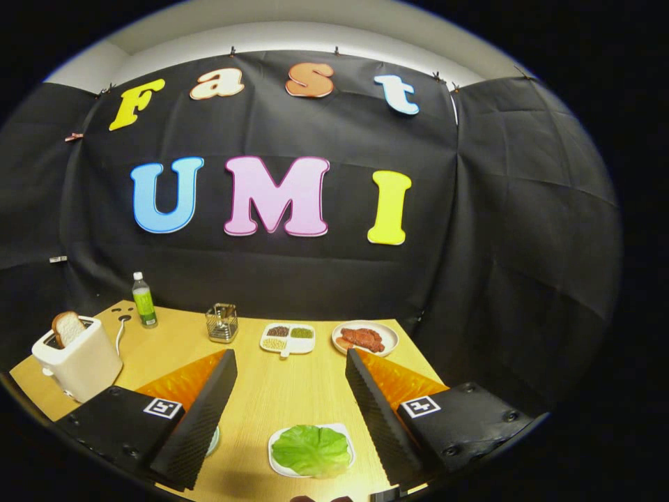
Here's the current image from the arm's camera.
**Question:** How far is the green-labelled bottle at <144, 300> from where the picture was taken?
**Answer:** 0.531 meters

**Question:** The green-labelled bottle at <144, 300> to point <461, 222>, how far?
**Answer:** 1.224 meters

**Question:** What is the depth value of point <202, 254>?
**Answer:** 0.734 meters

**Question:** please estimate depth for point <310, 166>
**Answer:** 0.751 meters

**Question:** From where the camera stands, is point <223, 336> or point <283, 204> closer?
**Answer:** point <223, 336>

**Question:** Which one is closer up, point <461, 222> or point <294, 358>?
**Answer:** point <294, 358>

